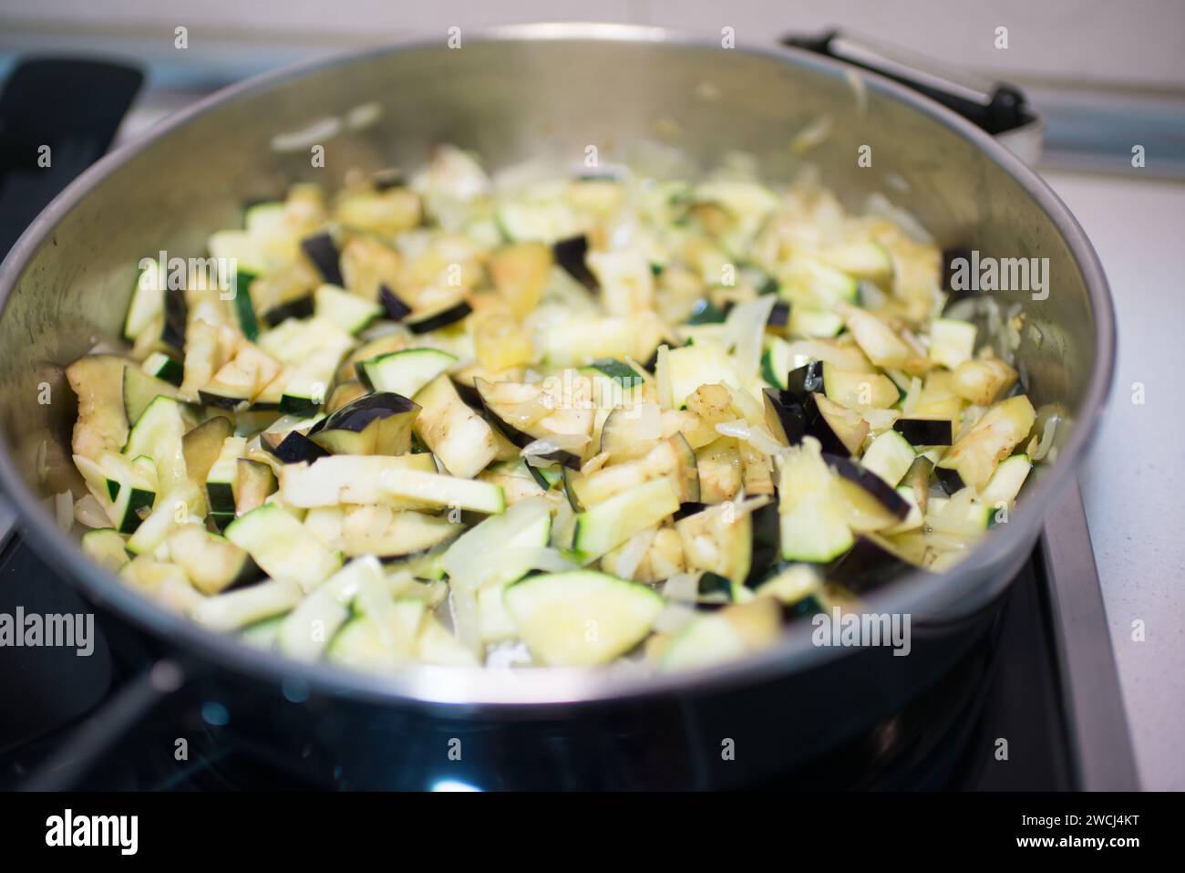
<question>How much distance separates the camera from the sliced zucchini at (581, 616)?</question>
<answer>The distance from the camera to the sliced zucchini at (581, 616) is 32.1 cm.</answer>
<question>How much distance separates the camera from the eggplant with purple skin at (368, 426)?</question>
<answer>The distance from the camera to the eggplant with purple skin at (368, 426) is 35.4 cm.</answer>
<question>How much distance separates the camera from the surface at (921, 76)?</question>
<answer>The distance from the camera to the surface at (921, 76) is 42.4 cm.</answer>
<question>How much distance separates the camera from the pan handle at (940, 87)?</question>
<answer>The distance from the camera to the pan handle at (940, 87) is 42.3 cm.</answer>
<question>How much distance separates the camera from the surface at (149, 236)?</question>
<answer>The distance from the camera to the surface at (149, 236) is 42.1 cm.</answer>
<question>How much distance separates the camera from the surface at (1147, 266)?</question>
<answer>The distance from the camera to the surface at (1147, 266) is 44.8 cm.</answer>
